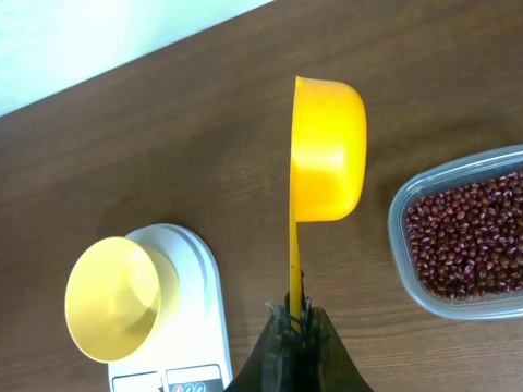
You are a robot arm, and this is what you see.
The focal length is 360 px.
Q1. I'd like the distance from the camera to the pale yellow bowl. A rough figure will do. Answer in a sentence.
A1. From the viewpoint of this photo, the pale yellow bowl is 39 centimetres away.

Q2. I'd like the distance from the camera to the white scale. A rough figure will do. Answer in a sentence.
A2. From the viewpoint of this photo, the white scale is 38 centimetres away.

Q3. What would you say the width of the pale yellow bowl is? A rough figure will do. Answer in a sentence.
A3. The pale yellow bowl measures 12 centimetres across.

